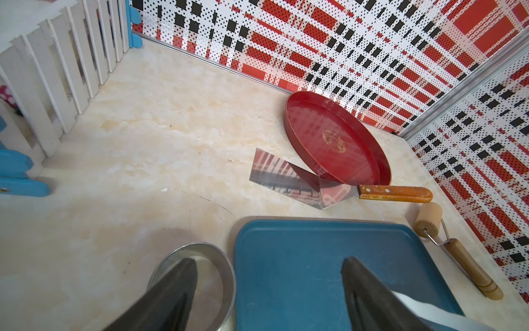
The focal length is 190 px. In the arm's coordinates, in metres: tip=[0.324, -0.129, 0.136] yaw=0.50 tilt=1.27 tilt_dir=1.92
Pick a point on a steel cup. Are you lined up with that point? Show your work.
Steel cup: pixel (214, 280)
Going straight down, the gripper lands at: (213, 307)
Offset right in the picture ≈ -0.003 m
Offset up in the picture ≈ 0.021 m
Picture right, in the arm's axes = (cos(yaw), sin(yaw)) = (cos(0.50), sin(0.50)) = (0.878, 0.479)
Picture up, in the arm's axes = (-sin(yaw), cos(yaw)) = (-0.479, 0.878)
Move = offset right × picture right + offset up × picture up = -0.003 × (0.878, 0.479) + 0.021 × (-0.479, 0.878) = (-0.013, 0.017) m
New position = tip + move = (0.324, -0.129) + (-0.013, 0.017) = (0.311, -0.112) m
Length of the move = √((-0.013)² + 0.017²) = 0.021 m
Lined up (within 0.02 m)? 0.021 ≥ 0.02, so no
